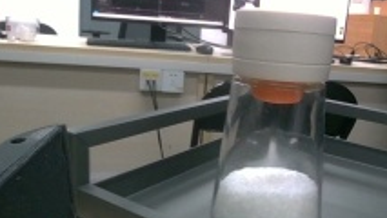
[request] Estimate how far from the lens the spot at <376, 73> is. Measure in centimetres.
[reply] 170.2 cm.
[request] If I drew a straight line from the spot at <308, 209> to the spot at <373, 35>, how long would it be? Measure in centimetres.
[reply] 249.0 cm.
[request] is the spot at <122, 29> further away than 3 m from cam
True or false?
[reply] False.
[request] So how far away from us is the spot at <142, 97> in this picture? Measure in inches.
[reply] 63.5 in.
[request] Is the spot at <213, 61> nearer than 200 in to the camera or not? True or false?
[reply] True.
